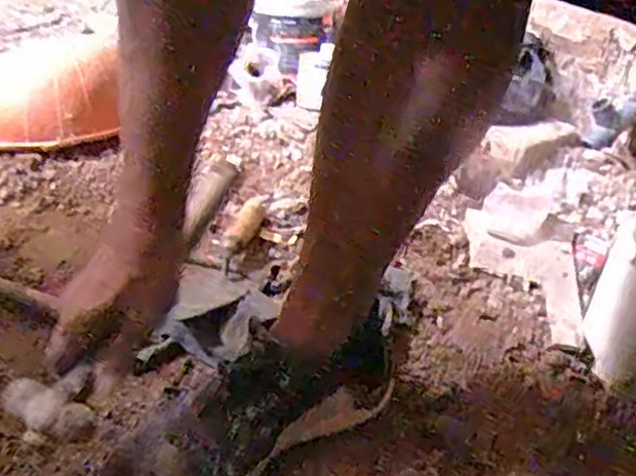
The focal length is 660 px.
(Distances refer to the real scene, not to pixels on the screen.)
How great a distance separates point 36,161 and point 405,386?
67.2 cm

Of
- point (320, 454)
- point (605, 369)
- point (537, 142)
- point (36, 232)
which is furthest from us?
point (537, 142)

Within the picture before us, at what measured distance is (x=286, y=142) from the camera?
1.093m

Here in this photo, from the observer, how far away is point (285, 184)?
995 millimetres

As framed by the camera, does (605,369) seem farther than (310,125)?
No

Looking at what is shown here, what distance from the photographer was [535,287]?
2.708 feet

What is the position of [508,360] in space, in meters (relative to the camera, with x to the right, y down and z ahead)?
(0.208, 0.134, 0.719)

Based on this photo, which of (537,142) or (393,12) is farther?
(537,142)

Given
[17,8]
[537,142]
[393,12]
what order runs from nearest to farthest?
[393,12]
[537,142]
[17,8]

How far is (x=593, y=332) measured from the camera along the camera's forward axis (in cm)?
72.8

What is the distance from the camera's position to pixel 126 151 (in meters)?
1.063

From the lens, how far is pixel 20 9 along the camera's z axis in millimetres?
1909

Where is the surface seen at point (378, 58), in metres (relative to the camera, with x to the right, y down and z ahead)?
(0.045, -0.135, 0.498)

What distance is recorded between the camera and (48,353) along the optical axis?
723 millimetres

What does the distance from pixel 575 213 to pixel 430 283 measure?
27.4 cm

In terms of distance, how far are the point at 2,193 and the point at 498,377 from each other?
0.734 metres

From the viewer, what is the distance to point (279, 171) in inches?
40.83

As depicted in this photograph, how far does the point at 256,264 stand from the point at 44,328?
258 mm

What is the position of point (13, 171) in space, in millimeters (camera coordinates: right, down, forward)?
(-455, -99, 986)

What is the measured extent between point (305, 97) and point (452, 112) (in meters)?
0.712

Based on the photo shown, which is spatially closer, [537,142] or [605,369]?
[605,369]

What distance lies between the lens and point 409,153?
1.746 feet

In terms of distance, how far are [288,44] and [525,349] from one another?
0.755 meters
